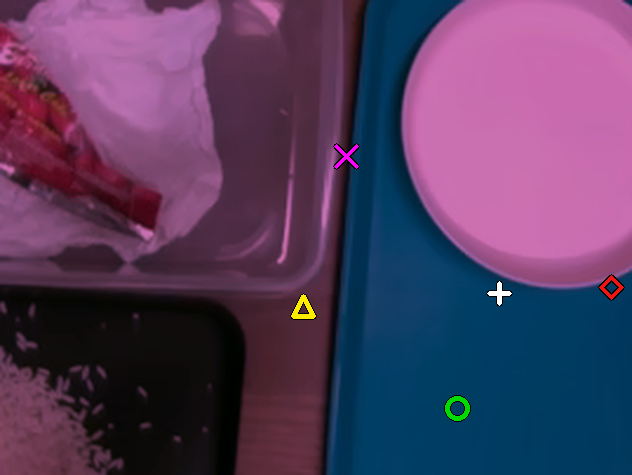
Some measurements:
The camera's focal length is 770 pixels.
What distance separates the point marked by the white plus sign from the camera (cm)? 45.5cm.
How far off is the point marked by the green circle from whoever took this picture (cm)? 44.9cm.
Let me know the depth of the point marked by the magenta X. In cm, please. 45.1cm.
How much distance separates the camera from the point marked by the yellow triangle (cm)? 44.5cm.
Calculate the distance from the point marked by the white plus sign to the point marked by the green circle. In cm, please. 7.2cm.
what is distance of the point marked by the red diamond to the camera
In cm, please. 46.2cm.
